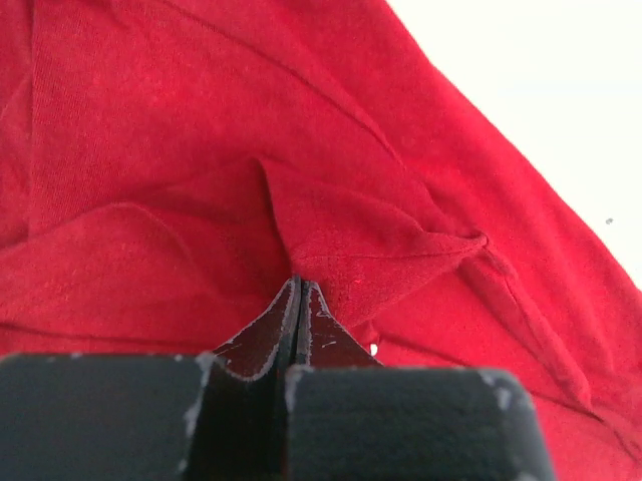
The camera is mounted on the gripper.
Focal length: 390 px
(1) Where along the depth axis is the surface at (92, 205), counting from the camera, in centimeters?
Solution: Approx. 15.5 cm.
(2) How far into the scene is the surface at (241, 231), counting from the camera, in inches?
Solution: Approx. 7.1 in.
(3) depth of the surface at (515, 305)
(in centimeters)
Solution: Approx. 26.0 cm.
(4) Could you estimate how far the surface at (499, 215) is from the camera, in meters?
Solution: Approx. 0.240 m.
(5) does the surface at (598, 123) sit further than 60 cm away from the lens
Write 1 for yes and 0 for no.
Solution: 0
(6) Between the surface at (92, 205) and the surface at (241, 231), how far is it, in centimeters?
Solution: Approx. 6.1 cm.
